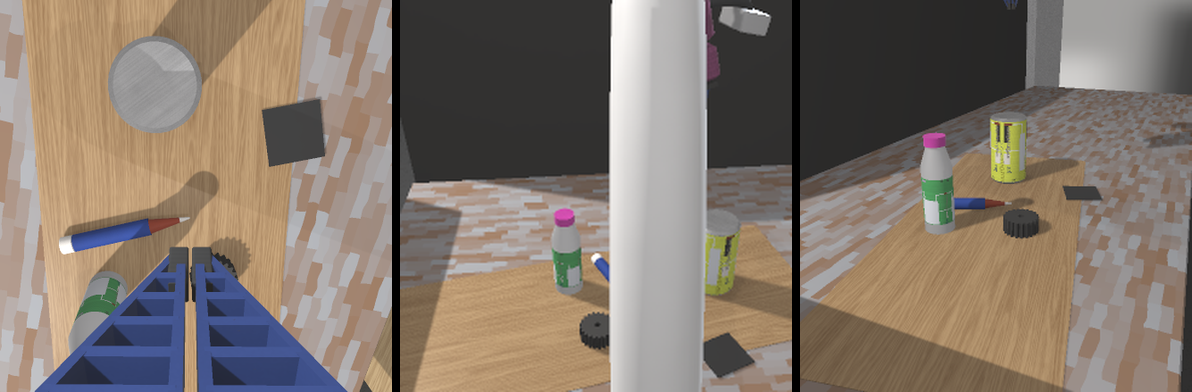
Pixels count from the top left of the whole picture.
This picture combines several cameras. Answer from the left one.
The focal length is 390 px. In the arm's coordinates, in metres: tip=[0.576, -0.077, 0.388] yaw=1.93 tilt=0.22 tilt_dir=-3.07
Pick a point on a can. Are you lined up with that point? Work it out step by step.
Can: at (155, 84)
Where the gripper would land: (171, 137)
Error right in the image ≈ -0.013 m
Error up in the image ≈ 0.052 m
Image right, in the arm's axes = (cos(yaw), sin(yaw)) = (cos(1.93), sin(1.93)) = (-0.352, 0.936)
Image up, in the arm's axes = (-sin(yaw), cos(yaw)) = (-0.936, -0.352)
Move = error right × image right + error up × image up = -0.013 × (-0.352, 0.936) + 0.052 × (-0.936, -0.352) = (-0.044, -0.030) m
Goal = tip + move = (0.576, -0.077) + (-0.044, -0.030) = (0.532, -0.107) m
Distance to move = √((-0.044)² + (-0.030)²) = 0.053 m
Lined up (within 0.02 m)? 0.053 ≥ 0.02, so no
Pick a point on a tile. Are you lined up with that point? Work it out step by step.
Tile: at (294, 132)
Where the gripper would land: (171, 137)
Error right in the image ≈ 0.126 m
Error up in the image ≈ 0.004 m
Image right, in the arm's axes = (cos(yaw), sin(yaw)) = (cos(1.93), sin(1.93)) = (-0.352, 0.936)
Image up, in the arm's axes = (-sin(yaw), cos(yaw)) = (-0.936, -0.352)
Move = error right × image right + error up × image up = 0.126 × (-0.352, 0.936) + 0.004 × (-0.936, -0.352) = (-0.048, 0.117) m
Goal = tip + move = (0.576, -0.077) + (-0.048, 0.117) = (0.528, 0.040) m
Distance to move = √((-0.048)² + 0.117²) = 0.126 m
Lined up (within 0.02 m)? 0.126 ≥ 0.02, so no
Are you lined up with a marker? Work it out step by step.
Marker: at (115, 234)
Where the gripper would land: (171, 137)
Error right in the image ≈ -0.060 m
Error up in the image ≈ -0.097 m
Image right, in the arm's axes = (cos(yaw), sin(yaw)) = (cos(1.93), sin(1.93)) = (-0.352, 0.936)
Image up, in the arm's axes = (-sin(yaw), cos(yaw)) = (-0.936, -0.352)
Move = error right × image right + error up × image up = -0.060 × (-0.352, 0.936) + (-0.097) × (-0.936, -0.352) = (0.112, -0.022) m
Goal = tip + move = (0.576, -0.077) + (0.112, -0.022) = (0.688, -0.099) m
Distance to move = √(0.112² + (-0.022)²) = 0.114 m
Lined up (within 0.02 m)? 0.114 ≥ 0.02, so no
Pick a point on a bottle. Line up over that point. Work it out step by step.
Bottle: at (96, 305)
Where the gripper would land: (171, 137)
Error right in the image ≈ -0.073 m
Error up in the image ≈ -0.147 m
Image right, in the arm's axes = (cos(yaw), sin(yaw)) = (cos(1.93), sin(1.93)) = (-0.352, 0.936)
Image up, in the arm's axes = (-sin(yaw), cos(yaw)) = (-0.936, -0.352)
Move = error right × image right + error up × image up = -0.073 × (-0.352, 0.936) + (-0.147) × (-0.936, -0.352) = (0.163, -0.017) m
Goal = tip + move = (0.576, -0.077) + (0.163, -0.017) = (0.739, -0.094) m
Distance to move = √(0.163² + (-0.017)²) = 0.164 m
Lined up already (within 0.02 m)? 0.164 ≥ 0.02, so no
